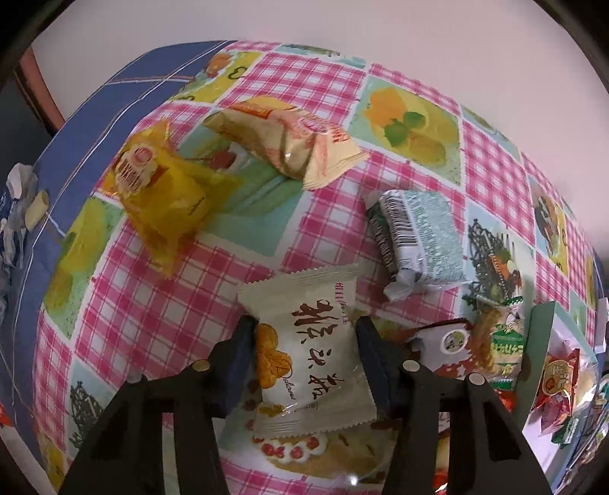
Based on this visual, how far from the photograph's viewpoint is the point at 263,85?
0.552 ft

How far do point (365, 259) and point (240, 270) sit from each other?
0.072 meters

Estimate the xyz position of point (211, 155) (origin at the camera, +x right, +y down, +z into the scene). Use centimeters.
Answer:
(-6.6, -7.7, 14.8)

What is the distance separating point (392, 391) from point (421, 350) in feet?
0.195

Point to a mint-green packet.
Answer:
(419, 232)

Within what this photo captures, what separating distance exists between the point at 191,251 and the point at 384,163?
14.3cm

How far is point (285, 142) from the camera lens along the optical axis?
13.1 cm

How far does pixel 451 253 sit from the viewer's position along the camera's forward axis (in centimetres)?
12.1

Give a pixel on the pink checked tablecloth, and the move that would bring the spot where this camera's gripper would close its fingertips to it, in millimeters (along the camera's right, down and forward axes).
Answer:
(133, 305), offset (-105, -8, -16)

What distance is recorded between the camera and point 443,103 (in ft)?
0.592

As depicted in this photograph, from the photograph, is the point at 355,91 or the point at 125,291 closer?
the point at 125,291

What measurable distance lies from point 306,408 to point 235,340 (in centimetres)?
4.3

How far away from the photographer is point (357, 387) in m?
0.094

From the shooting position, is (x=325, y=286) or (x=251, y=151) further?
(x=251, y=151)

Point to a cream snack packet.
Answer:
(309, 353)

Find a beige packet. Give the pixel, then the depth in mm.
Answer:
(289,144), 130 mm

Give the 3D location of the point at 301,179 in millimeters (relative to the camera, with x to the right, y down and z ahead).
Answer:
(-1, -51, 139)

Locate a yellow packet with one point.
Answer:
[159, 191]

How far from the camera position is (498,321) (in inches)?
4.78

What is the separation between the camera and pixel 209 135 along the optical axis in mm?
154

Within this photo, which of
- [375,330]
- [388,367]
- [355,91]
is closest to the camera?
[388,367]

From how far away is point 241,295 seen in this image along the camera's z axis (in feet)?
0.367
